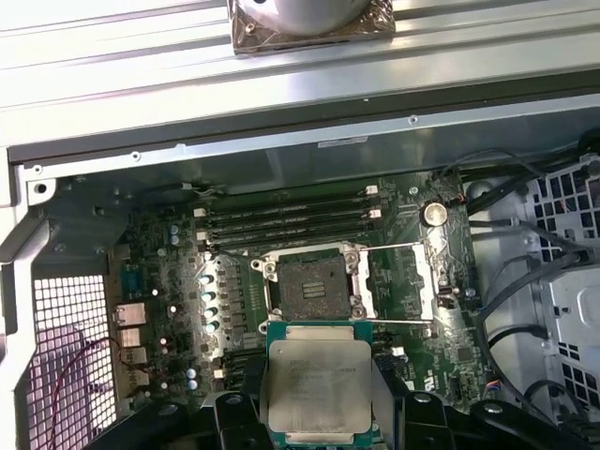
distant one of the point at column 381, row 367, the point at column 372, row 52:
point at column 372, row 52
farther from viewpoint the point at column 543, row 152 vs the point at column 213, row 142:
point at column 543, row 152
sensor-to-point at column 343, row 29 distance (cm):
35.5
